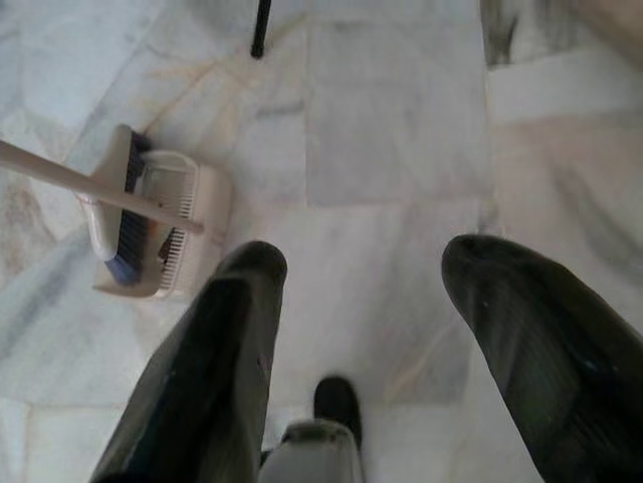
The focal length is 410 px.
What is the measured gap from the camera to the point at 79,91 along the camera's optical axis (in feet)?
2.966

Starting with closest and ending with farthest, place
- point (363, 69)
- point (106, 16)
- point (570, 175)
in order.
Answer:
point (570, 175) < point (363, 69) < point (106, 16)

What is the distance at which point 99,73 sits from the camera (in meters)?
0.904

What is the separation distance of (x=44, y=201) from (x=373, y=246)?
0.709 metres

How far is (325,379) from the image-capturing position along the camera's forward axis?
692mm

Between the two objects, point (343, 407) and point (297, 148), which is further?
point (297, 148)

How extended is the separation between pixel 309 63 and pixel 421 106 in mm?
245

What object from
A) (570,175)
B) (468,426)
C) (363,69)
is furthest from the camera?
(363,69)

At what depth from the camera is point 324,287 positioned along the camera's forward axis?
72.5 cm

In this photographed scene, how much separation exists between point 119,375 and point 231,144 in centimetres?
49.3

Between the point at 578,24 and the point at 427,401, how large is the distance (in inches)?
30.87

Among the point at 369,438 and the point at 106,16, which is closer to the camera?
the point at 369,438

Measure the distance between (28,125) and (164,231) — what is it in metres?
0.461

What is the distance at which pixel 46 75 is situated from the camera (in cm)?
92.7

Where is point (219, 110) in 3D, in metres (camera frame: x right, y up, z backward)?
(-0.218, 0.270, -0.836)

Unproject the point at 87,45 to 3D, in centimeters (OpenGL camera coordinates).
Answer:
(-54.6, 44.9, -92.4)

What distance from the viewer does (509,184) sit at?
2.355 ft

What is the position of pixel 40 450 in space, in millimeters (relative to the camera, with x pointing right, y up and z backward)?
(-533, -392, -758)

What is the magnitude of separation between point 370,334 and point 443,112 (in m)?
0.435

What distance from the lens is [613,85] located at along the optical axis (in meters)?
0.791

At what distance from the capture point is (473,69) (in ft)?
2.553

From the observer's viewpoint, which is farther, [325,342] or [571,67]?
[571,67]

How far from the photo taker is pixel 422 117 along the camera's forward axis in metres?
0.766
